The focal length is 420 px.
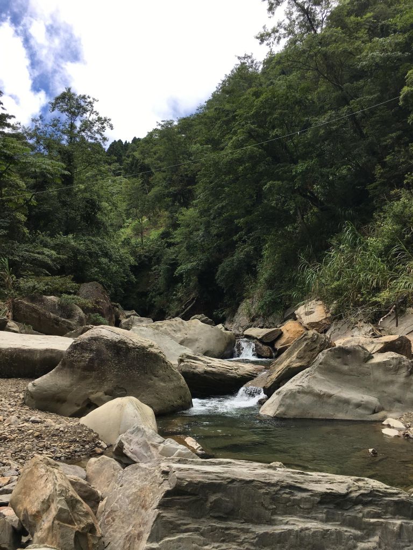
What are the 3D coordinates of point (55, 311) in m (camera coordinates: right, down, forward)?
(-4.98, 1.20, 13.82)

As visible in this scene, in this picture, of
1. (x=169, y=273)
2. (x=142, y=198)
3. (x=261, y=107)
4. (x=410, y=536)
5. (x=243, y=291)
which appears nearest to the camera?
(x=410, y=536)

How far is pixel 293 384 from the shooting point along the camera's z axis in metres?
7.18

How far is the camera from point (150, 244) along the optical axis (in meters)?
32.2

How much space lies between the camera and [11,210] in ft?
52.5

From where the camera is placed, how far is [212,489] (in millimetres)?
2506

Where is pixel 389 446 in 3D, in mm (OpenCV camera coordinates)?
(2356, 2217, 5402)

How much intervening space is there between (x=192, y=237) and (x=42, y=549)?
81.7 ft

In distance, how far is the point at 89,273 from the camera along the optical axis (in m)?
20.0

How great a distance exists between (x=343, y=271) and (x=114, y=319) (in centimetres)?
1019

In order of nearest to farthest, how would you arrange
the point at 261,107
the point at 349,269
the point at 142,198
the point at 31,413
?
the point at 31,413
the point at 349,269
the point at 261,107
the point at 142,198

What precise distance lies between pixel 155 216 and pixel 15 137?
65.8 feet

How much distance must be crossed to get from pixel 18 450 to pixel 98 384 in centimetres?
197

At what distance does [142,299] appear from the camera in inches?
1184

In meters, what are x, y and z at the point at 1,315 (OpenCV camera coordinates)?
(-5.64, 1.12, 11.53)

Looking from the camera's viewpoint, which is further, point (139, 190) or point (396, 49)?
point (139, 190)

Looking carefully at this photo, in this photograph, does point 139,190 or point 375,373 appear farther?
point 139,190

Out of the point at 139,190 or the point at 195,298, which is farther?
the point at 139,190

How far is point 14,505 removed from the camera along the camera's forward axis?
271 cm

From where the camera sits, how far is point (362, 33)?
17016 millimetres

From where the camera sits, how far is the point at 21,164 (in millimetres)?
16250

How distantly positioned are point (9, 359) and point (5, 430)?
2.67 m

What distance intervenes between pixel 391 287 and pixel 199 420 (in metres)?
6.81
